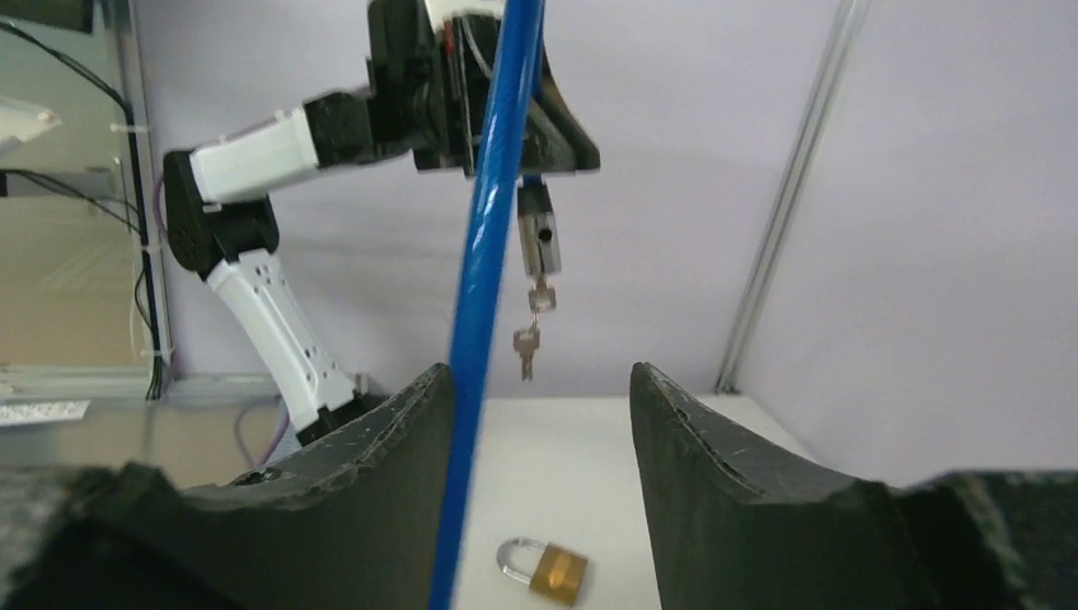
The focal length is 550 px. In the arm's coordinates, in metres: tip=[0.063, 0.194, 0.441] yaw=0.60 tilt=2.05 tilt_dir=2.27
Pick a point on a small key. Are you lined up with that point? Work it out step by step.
Small key: pixel (540, 295)
Going straight down, the gripper lands: below the picture
Offset right in the picture: about 0.007 m
Offset up in the picture: about 0.207 m
Picture right, in the arm's axes = (cos(yaw), sin(yaw)) = (cos(0.60), sin(0.60)) = (0.825, 0.565)
Picture up, in the arm's axes = (-sin(yaw), cos(yaw)) = (-0.565, 0.825)
Move = offset right * picture right + offset up * picture up = 0.007 * (0.825, 0.565) + 0.207 * (-0.565, 0.825) = (-0.111, 0.175) m
Target = tip + move = (0.063, 0.194) + (-0.111, 0.175) = (-0.048, 0.369) m
Length of the move = sqrt((-0.111)^2 + 0.175^2) = 0.207 m
Lined up (within 0.02 m)? 0.207 >= 0.02, so no
